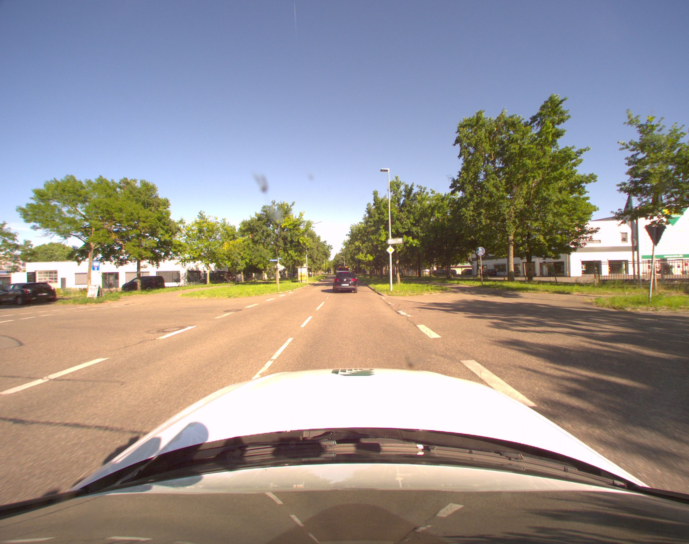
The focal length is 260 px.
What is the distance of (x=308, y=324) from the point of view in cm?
754

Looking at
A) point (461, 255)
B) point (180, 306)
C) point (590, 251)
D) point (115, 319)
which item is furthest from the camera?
point (590, 251)

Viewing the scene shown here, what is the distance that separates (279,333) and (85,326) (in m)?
7.58

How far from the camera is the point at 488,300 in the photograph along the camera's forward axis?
503 inches

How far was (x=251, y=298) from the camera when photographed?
16984 mm

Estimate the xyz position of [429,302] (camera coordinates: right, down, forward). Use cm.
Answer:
(400, 159, 1285)

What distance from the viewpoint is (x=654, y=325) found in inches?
257

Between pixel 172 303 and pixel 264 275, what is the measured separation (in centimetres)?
4359

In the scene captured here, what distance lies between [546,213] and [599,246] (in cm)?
3098

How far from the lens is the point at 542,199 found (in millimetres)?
16866

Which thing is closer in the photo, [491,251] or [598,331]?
[598,331]

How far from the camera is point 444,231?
2893 cm

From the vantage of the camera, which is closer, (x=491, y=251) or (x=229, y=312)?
(x=229, y=312)

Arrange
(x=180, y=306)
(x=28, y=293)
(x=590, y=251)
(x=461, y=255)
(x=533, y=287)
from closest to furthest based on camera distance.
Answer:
(x=180, y=306), (x=533, y=287), (x=28, y=293), (x=461, y=255), (x=590, y=251)

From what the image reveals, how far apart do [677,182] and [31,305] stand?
38.9 m

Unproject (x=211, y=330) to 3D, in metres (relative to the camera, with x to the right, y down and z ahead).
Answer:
(-3.95, 1.70, 7.37)

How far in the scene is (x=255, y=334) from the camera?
663cm

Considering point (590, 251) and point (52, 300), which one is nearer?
point (52, 300)

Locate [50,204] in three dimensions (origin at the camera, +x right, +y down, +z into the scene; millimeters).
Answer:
(-18646, -4048, 16078)

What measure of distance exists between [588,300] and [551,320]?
637 centimetres

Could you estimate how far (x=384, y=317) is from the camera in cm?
865

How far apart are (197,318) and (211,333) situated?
3285mm

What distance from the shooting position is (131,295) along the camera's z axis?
2164 centimetres
